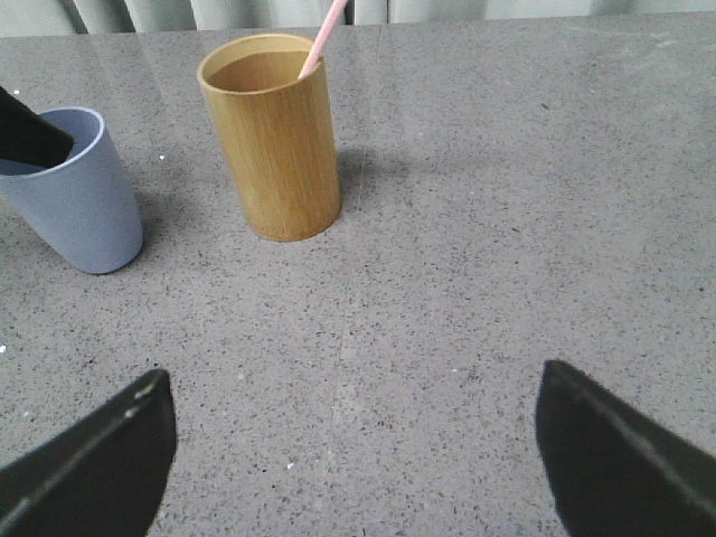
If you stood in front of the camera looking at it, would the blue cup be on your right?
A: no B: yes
B
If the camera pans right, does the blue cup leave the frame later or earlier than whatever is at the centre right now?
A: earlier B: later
A
